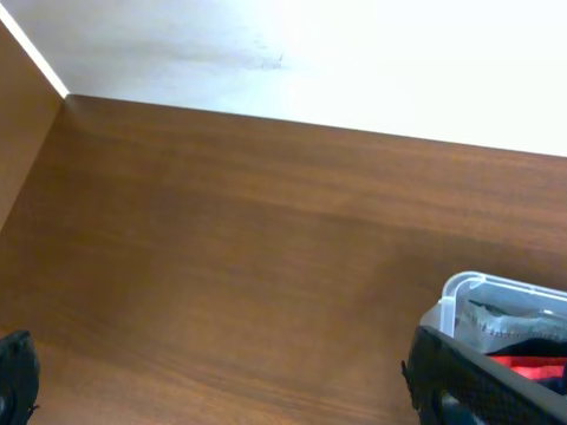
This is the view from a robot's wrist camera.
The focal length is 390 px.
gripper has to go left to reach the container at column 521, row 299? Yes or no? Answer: No.
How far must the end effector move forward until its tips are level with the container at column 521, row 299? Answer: 232 millimeters.
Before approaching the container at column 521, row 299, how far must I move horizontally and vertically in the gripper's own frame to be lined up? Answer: Right by 292 millimeters / down by 171 millimeters.
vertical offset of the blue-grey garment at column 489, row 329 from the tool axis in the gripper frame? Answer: Down by 202 millimeters.
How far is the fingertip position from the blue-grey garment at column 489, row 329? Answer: 400 millimeters.
